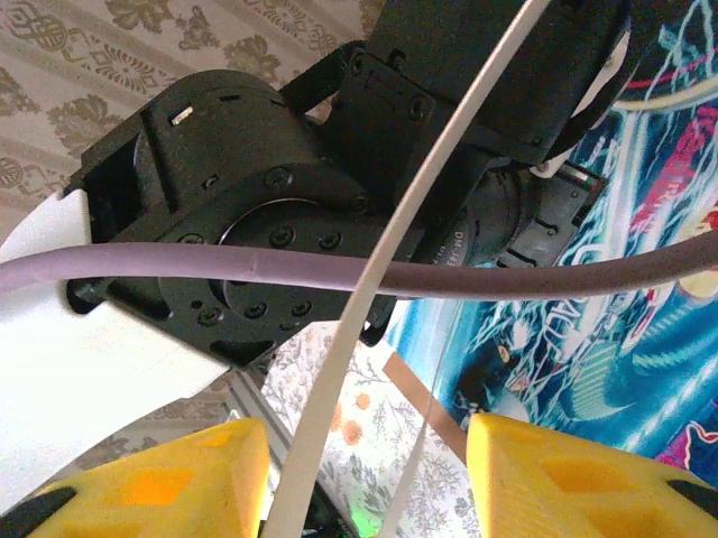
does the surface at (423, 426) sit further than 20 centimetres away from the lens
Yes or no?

yes

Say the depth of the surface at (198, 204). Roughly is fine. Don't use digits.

ten centimetres

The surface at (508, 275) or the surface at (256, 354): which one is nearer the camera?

the surface at (508, 275)

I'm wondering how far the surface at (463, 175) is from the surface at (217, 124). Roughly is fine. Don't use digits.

seven centimetres

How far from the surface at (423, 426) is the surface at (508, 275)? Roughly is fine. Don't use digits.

thirty-six centimetres

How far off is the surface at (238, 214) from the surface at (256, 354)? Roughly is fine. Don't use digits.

five centimetres

